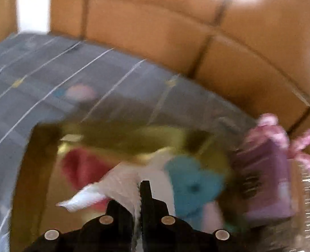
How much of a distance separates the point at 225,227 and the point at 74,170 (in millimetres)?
216

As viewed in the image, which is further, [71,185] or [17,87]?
[17,87]

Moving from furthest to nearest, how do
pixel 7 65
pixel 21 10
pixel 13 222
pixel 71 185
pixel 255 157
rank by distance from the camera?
pixel 21 10 → pixel 7 65 → pixel 255 157 → pixel 71 185 → pixel 13 222

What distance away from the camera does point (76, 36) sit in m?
0.530

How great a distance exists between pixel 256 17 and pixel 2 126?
0.598 meters

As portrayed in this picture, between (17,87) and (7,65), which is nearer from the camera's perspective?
(17,87)

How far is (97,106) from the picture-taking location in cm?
31.8

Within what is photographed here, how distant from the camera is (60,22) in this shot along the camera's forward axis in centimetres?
51.1

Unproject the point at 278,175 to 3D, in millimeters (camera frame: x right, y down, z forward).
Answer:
(173, 63, 189)

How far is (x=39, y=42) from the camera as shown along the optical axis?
17.46 inches

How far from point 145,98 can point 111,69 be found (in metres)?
0.127

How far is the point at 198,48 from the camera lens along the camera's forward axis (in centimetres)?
43.4

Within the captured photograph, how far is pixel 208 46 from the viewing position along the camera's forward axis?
16.54 inches

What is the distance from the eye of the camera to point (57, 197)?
190 mm

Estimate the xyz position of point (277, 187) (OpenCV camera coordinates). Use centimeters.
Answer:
(16.2, 7.4, 17.5)

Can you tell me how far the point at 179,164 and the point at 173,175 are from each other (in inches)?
0.64

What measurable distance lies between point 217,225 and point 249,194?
0.213 ft

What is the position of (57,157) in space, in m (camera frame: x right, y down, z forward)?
(-0.144, 0.045, 0.228)

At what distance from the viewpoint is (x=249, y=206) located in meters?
0.197

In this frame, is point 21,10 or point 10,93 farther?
point 21,10

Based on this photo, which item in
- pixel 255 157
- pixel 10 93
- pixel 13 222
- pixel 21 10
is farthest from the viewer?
pixel 21 10

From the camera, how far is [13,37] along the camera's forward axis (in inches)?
17.46

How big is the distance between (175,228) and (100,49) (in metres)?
0.519
